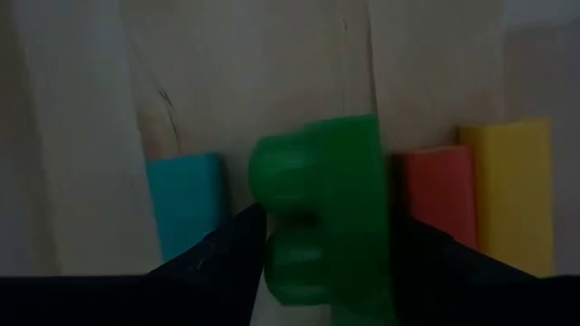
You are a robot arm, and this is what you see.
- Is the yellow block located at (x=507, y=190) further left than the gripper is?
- No.
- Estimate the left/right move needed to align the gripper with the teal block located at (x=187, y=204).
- Left: 0.05m.
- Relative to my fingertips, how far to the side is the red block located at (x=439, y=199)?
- Right: 0.04m.
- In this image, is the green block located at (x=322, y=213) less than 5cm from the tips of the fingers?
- Yes.
